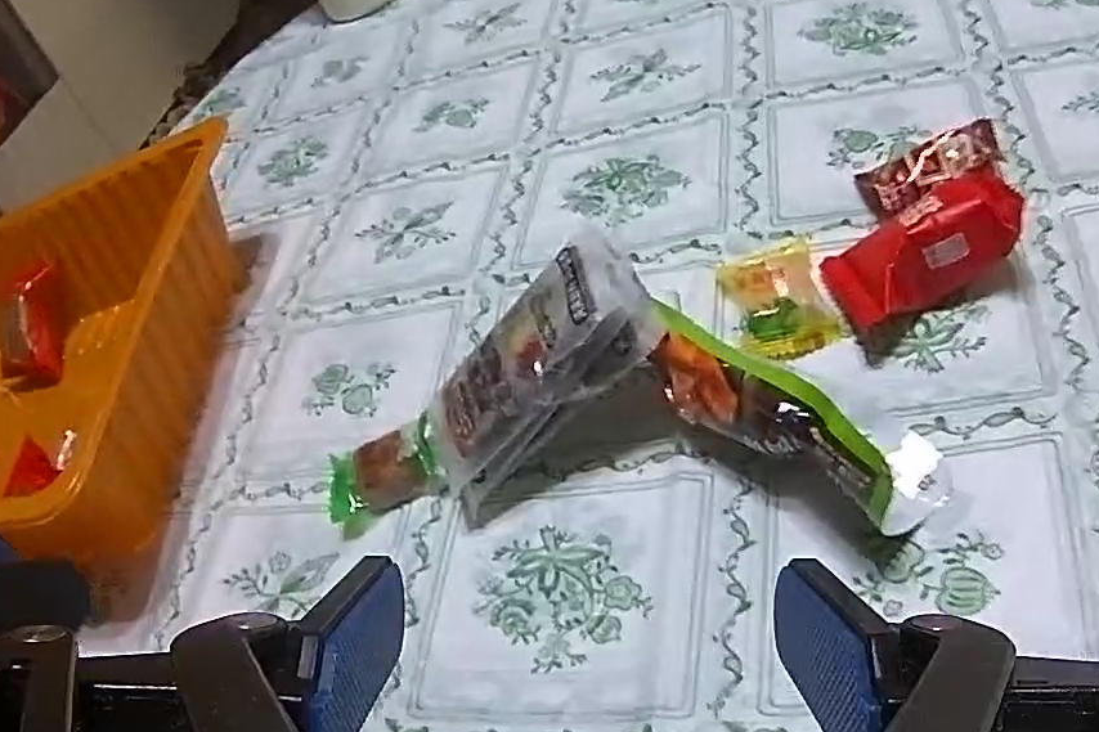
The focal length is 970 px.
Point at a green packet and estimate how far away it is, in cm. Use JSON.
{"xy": [765, 407], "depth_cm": 24.3}
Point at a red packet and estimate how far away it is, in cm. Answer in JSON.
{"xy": [35, 319], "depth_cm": 43.9}
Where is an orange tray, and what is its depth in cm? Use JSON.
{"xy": [178, 250], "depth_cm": 36.8}
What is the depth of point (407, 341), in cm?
36.3
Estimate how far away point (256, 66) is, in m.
0.619
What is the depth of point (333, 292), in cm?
40.0
